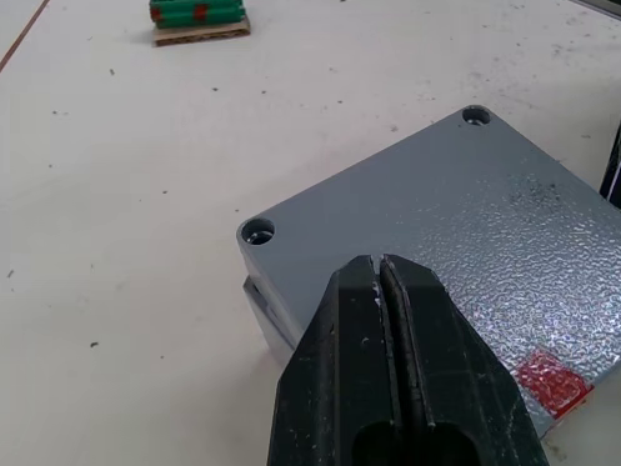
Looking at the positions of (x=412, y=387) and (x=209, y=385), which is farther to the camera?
(x=209, y=385)

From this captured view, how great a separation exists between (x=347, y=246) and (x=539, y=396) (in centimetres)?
5.0

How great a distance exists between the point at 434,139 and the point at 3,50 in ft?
0.794

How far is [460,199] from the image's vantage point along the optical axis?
119mm

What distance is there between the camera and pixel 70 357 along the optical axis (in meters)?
0.154

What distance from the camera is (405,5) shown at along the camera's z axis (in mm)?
257

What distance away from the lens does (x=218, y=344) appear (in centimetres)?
15.2

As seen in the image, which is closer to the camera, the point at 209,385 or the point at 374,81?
the point at 209,385

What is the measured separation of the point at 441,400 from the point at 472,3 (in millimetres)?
253

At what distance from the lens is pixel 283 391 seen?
6.6 centimetres

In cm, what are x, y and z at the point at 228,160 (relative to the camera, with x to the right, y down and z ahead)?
(-3.3, -2.9, 19.9)

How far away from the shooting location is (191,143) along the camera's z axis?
207mm

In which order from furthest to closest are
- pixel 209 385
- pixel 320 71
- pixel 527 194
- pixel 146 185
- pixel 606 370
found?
pixel 320 71, pixel 146 185, pixel 209 385, pixel 527 194, pixel 606 370

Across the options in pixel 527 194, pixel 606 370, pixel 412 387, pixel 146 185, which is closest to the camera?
pixel 412 387

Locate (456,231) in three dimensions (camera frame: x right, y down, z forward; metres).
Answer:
(0.034, 0.000, 0.114)

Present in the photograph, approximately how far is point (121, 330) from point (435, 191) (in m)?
0.106

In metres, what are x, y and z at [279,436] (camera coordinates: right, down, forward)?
(-0.004, 0.025, 0.060)

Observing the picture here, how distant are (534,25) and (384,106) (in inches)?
3.92

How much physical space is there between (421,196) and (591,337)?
48 mm

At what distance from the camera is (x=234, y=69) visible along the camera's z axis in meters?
0.235

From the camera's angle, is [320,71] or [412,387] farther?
[320,71]

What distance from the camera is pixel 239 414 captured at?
0.139 m

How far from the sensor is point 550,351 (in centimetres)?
9.6
